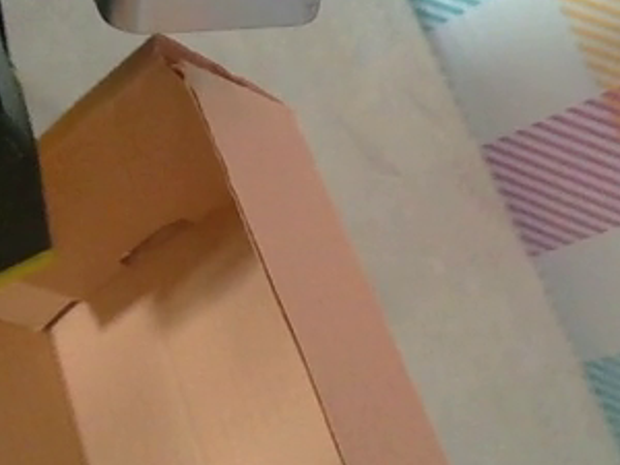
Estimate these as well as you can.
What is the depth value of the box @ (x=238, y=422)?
0.190m or so.
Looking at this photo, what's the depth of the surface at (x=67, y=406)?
Roughly 0.225m from the viewpoint.
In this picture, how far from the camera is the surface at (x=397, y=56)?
It's 0.487m away.
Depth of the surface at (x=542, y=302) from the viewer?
Around 0.537m.
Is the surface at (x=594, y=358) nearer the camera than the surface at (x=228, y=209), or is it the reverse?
The surface at (x=228, y=209) is in front.
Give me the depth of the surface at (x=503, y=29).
Depth: 0.534m.
